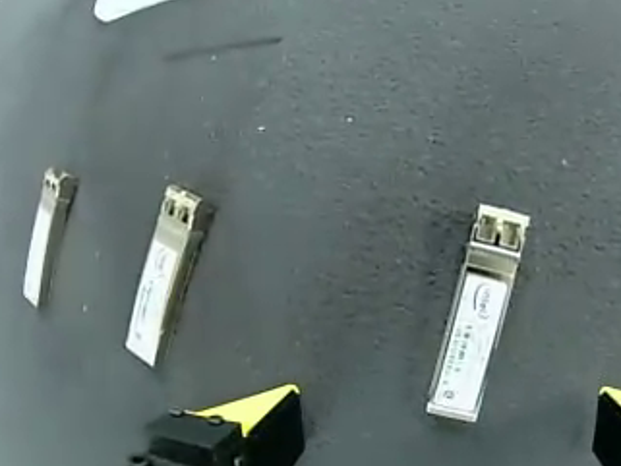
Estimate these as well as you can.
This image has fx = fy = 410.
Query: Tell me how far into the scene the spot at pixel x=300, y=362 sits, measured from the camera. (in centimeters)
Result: I'd say 11.7 cm.
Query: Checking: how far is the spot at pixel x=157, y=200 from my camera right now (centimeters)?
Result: Roughly 13.9 cm.
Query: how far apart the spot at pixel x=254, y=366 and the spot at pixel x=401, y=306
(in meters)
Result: Close to 0.050 m.
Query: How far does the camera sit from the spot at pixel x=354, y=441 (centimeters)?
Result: Roughly 11.0 cm from the viewpoint.
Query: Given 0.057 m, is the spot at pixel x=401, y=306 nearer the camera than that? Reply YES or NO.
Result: NO
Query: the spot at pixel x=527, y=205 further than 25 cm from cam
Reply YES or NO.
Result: NO
